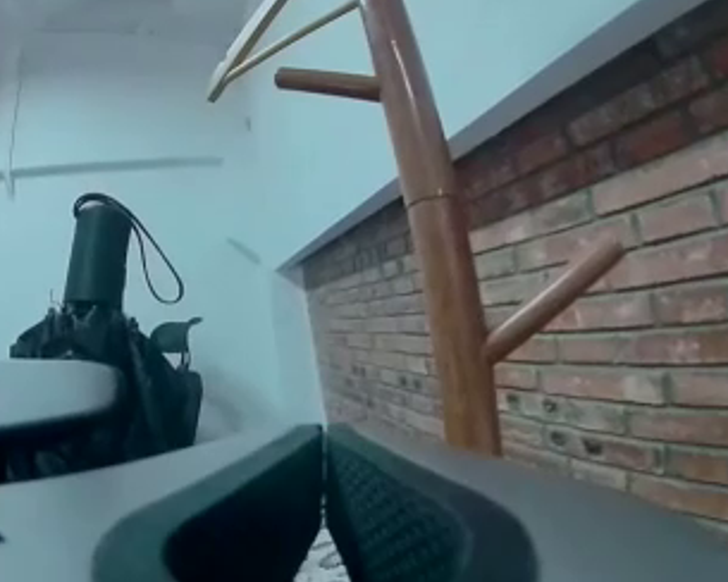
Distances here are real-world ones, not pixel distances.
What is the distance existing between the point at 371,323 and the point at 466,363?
1.101 m

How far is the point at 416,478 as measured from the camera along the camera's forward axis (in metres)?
0.074

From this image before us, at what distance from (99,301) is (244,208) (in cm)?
195.7

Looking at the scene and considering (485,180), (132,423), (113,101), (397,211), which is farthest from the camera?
(113,101)

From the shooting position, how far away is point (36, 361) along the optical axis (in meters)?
0.115

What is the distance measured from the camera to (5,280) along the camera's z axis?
136.2cm

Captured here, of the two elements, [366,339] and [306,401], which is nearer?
[366,339]

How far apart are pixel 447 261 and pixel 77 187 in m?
2.192

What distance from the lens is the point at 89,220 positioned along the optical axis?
0.542ft

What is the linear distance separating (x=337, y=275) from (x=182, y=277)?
0.911m

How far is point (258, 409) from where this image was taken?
1881 mm

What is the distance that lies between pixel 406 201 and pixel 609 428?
1.950 ft

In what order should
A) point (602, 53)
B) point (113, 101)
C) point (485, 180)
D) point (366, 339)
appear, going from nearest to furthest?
point (602, 53)
point (485, 180)
point (366, 339)
point (113, 101)

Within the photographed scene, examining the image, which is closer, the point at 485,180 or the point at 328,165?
the point at 485,180

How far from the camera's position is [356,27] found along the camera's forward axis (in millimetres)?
770

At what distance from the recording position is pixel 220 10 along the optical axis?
5.995ft

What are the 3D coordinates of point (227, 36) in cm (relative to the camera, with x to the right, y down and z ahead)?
(-92.8, -178.0, 202.9)

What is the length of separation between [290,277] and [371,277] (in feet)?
2.675

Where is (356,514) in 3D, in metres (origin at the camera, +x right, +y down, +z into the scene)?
(-0.001, 0.058, 0.087)

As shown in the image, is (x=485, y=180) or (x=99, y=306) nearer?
(x=99, y=306)

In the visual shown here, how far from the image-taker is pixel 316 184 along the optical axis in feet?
3.886

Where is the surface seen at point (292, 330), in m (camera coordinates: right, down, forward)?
(-0.383, 0.218, 1.920)

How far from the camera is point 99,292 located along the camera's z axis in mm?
160
